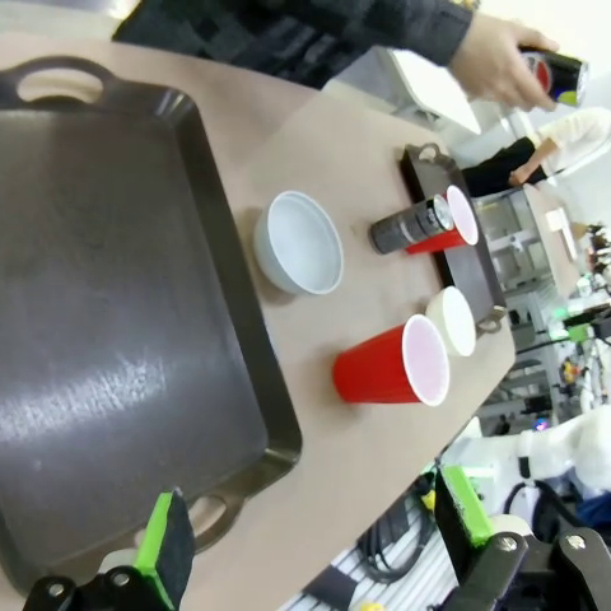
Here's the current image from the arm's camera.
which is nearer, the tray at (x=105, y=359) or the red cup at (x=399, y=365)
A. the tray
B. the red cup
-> A
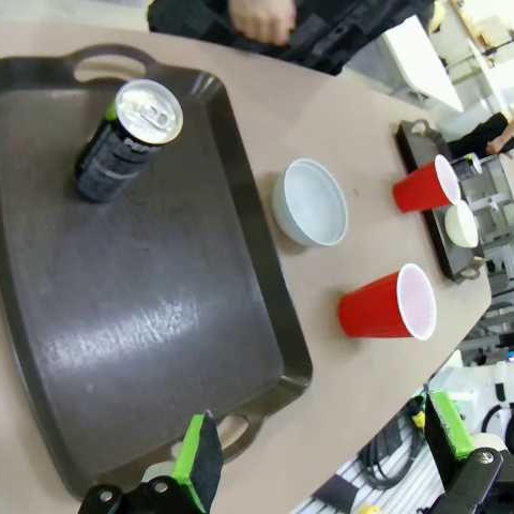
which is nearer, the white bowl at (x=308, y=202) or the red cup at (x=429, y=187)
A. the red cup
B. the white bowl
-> B
